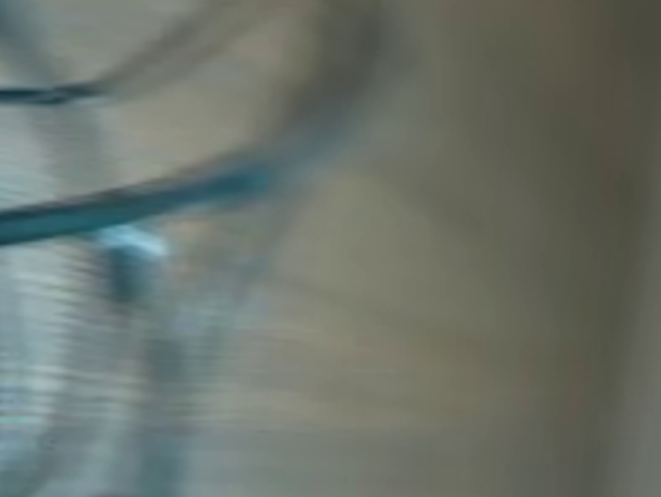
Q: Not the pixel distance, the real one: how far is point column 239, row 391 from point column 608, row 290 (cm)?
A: 48.8 cm.
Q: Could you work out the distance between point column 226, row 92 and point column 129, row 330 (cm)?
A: 8.5 cm.
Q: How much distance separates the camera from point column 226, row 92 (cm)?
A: 35.1 cm.
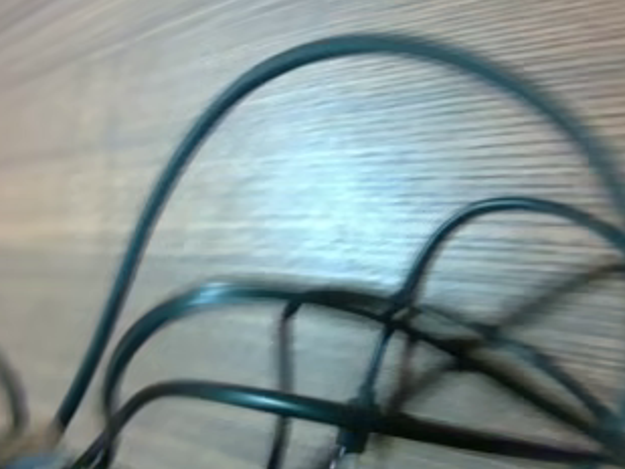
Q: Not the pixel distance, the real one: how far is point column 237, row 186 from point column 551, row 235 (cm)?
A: 13.1 cm.
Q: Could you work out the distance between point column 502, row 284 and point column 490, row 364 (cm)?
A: 2.4 cm.
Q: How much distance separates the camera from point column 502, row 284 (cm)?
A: 18.9 cm.
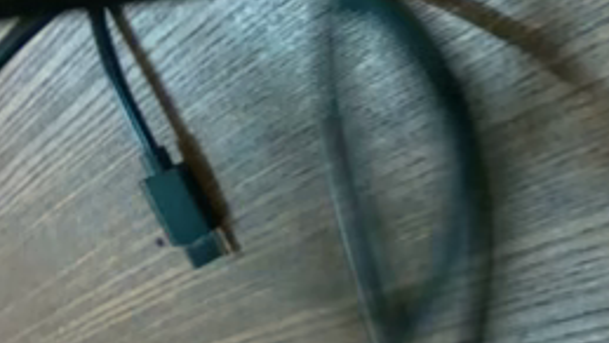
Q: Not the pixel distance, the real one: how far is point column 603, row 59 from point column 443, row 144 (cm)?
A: 3.1 cm.
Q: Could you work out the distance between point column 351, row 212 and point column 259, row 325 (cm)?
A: 4.4 cm.
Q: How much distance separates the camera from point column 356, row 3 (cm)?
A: 12.5 cm.
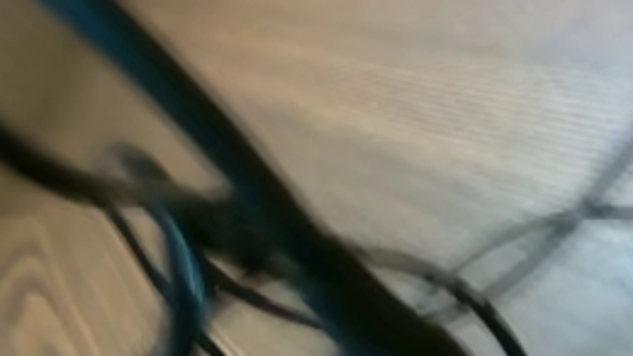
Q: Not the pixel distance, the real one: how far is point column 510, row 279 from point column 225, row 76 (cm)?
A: 27.8 cm.
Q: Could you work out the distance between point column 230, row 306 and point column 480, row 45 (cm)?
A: 17.5 cm.
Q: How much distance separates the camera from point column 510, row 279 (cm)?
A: 29.7 cm.
